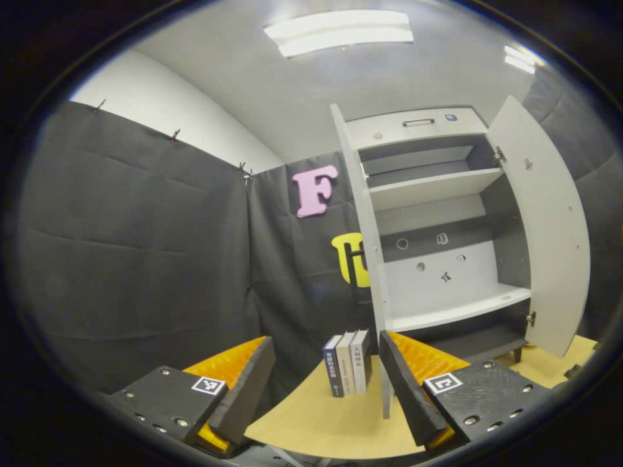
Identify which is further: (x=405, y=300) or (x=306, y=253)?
(x=306, y=253)

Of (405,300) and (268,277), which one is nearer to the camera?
(405,300)

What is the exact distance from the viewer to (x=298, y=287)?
0.451 metres

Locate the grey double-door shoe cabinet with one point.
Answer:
(442, 188)

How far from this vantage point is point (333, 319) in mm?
420

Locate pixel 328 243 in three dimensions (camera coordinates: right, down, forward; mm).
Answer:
(36, 25, 447)

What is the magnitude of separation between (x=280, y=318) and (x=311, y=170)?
16.22 inches

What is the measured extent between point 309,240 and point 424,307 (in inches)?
11.15

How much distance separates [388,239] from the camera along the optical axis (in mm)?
308

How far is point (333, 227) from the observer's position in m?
0.448

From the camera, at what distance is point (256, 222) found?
0.502 m

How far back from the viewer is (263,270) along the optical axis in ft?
1.570

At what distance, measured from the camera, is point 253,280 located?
1.580 feet

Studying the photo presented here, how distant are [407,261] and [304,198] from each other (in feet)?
0.932

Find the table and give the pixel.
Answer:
(313, 421)

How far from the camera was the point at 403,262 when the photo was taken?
29.5 cm

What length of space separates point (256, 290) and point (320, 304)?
16.2 cm

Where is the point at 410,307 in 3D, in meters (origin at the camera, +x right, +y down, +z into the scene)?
(0.154, 0.131, 0.280)
